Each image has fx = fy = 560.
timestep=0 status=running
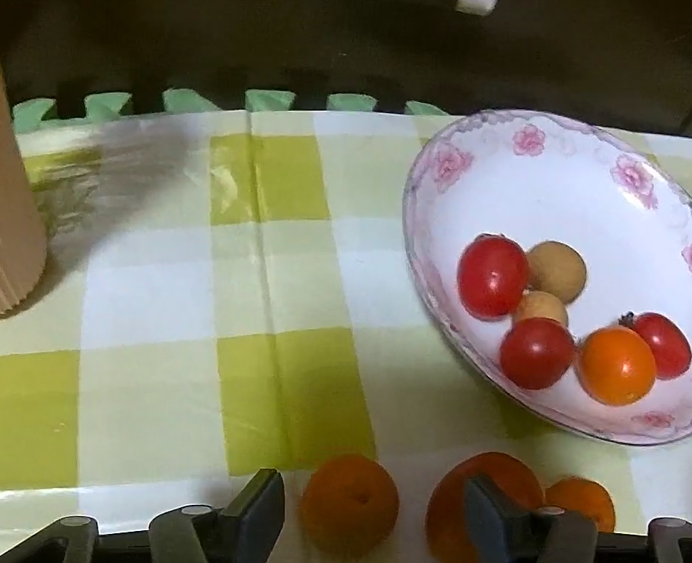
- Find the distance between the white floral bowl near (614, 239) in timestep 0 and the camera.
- 0.272 m.
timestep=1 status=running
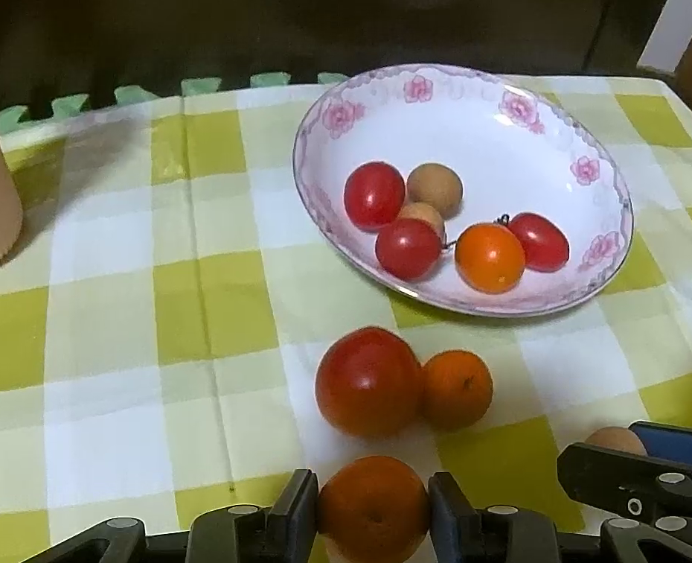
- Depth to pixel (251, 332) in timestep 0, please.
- 0.219 m.
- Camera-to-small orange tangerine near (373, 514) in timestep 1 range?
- 0.131 m.
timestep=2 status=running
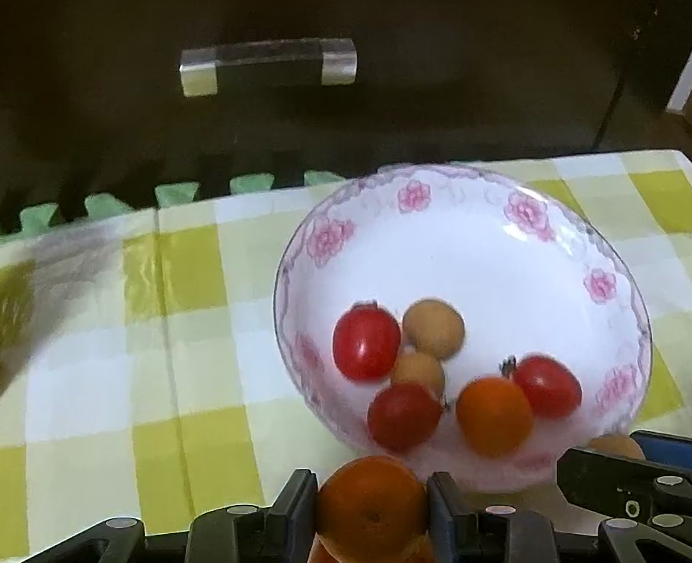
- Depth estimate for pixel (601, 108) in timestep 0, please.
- 0.327 m.
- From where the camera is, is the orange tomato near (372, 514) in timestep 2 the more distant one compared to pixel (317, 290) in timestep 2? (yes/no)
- No.
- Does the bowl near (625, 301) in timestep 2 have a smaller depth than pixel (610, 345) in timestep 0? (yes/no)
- No.
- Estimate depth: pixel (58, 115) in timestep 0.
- 0.281 m.
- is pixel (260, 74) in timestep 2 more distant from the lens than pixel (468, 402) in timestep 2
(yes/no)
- Yes.
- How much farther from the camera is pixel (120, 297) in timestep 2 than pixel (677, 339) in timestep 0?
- 0.065 m.
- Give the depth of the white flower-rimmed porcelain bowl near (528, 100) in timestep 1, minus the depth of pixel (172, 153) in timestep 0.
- 0.060 m.
